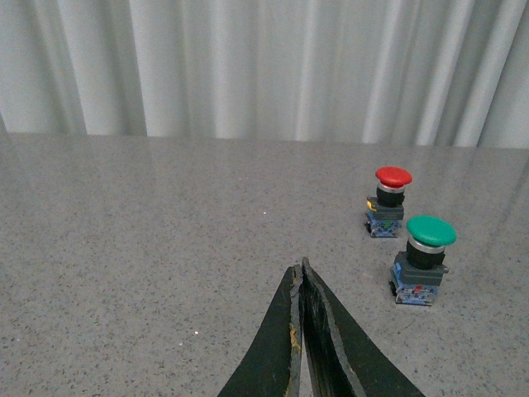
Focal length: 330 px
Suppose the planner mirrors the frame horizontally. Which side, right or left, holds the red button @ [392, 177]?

Left

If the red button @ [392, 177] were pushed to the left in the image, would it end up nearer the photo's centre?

Yes

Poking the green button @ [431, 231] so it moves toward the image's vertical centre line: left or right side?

Right

